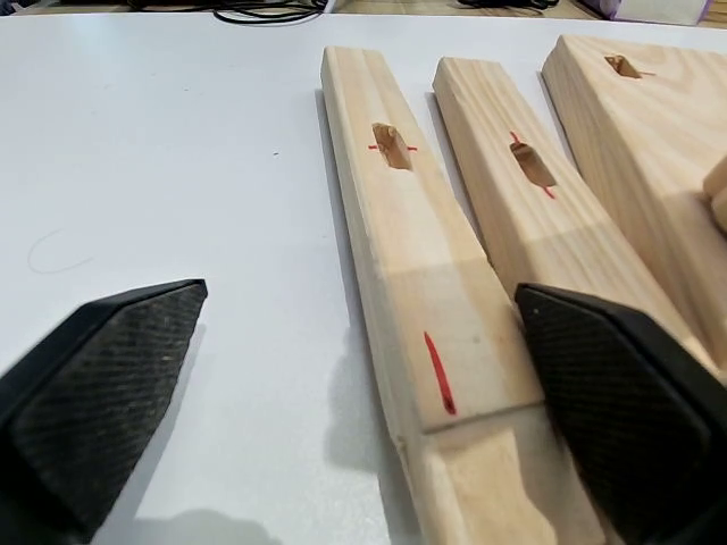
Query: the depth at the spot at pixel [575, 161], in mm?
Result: 181 millimeters
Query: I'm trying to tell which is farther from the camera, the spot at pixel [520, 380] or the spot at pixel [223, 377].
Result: The spot at pixel [223, 377]
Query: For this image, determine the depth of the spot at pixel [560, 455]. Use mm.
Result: 71 millimeters
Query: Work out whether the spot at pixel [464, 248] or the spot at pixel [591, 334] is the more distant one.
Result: The spot at pixel [464, 248]
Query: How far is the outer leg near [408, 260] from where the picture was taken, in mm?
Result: 95 millimeters
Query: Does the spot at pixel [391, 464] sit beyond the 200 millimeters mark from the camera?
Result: No
